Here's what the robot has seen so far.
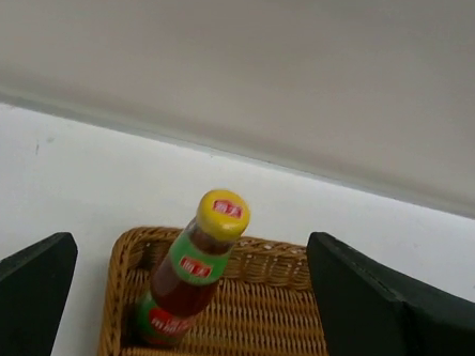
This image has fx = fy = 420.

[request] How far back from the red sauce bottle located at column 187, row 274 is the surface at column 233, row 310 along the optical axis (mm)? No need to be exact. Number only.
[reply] 144
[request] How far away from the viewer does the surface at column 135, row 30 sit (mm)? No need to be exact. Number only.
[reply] 489
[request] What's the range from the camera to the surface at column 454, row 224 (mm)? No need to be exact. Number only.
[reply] 694
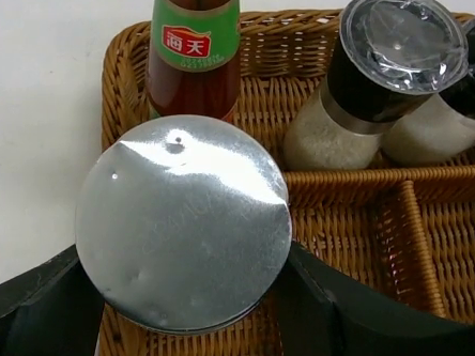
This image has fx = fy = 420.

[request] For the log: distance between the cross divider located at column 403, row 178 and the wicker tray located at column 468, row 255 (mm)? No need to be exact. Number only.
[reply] 94
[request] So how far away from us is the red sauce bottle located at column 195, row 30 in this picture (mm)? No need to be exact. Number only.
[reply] 174
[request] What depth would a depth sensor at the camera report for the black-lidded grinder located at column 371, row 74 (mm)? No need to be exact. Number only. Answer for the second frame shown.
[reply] 199
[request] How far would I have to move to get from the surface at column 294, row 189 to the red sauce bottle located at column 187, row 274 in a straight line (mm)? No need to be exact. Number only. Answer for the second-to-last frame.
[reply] 347
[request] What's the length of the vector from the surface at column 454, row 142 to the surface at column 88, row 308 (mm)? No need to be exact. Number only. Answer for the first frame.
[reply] 549
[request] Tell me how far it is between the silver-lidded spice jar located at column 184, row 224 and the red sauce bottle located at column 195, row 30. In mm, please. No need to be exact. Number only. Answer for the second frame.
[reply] 100
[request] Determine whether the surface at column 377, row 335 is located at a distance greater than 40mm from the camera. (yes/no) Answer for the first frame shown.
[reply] Yes
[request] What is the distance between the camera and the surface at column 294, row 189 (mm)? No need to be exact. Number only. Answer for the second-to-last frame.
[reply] 607
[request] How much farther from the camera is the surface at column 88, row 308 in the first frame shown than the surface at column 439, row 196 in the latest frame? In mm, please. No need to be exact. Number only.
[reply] 70
